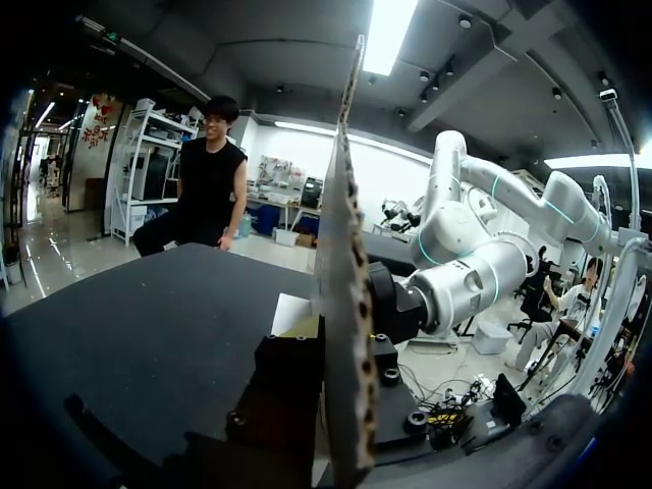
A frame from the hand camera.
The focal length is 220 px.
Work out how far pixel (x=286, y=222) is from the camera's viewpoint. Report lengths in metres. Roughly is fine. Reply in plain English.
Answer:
Depth: 4.6 m.
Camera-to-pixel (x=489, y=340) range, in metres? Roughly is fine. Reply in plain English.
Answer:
Roughly 1.5 m from the viewpoint.
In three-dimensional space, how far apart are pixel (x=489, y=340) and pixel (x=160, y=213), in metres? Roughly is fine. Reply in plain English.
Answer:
Around 4.4 m, point to point.
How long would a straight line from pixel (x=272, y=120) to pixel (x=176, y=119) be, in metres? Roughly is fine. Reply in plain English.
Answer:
It comes to 2.6 m.
